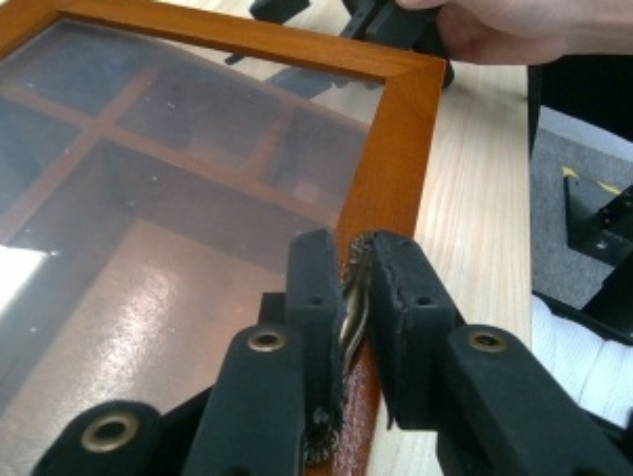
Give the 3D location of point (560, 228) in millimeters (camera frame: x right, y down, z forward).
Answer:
(771, -30, 1454)

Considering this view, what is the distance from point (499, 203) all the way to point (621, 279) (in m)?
0.249

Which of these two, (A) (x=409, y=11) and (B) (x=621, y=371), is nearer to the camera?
(A) (x=409, y=11)

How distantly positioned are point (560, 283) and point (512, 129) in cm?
112.5

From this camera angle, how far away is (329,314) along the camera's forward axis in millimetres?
78

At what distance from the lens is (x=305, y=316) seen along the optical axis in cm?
7.9

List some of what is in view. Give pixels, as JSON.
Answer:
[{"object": "small brass latch", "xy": [350, 308]}]

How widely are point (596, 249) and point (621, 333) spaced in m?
1.106

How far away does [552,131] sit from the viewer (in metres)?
1.758

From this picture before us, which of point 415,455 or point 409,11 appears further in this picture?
point 409,11

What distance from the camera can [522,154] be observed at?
1.138ft

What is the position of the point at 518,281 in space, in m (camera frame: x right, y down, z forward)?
(0.120, 0.026, 0.274)

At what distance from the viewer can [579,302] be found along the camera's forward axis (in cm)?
129.9

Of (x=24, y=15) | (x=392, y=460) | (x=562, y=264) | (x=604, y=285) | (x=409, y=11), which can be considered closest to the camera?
(x=392, y=460)

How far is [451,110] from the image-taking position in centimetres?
35.5

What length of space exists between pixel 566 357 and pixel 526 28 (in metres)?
0.223

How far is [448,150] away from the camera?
326 millimetres

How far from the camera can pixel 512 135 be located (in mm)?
357
